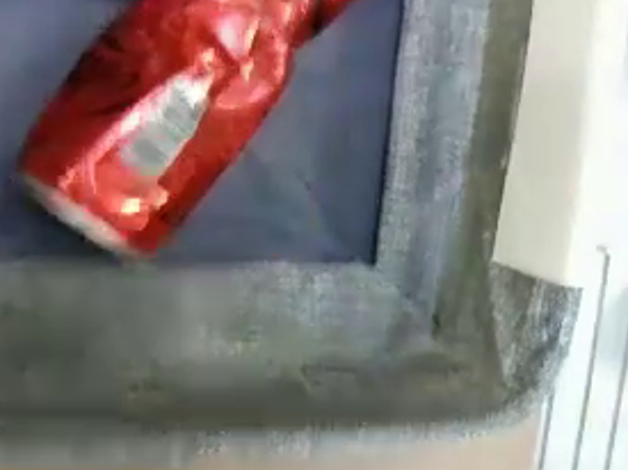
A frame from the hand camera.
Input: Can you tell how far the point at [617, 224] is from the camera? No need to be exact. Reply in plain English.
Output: 52 centimetres.
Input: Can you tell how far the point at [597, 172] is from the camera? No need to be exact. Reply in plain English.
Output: 25 centimetres.
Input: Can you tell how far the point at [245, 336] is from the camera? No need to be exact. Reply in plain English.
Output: 28 centimetres.
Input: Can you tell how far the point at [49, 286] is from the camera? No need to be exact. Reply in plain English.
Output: 26 centimetres.
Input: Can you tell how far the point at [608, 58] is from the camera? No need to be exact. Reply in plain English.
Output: 25 centimetres.
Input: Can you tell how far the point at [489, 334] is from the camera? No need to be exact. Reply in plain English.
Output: 28 centimetres.
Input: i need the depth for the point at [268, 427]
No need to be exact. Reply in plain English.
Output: Close to 22 centimetres.
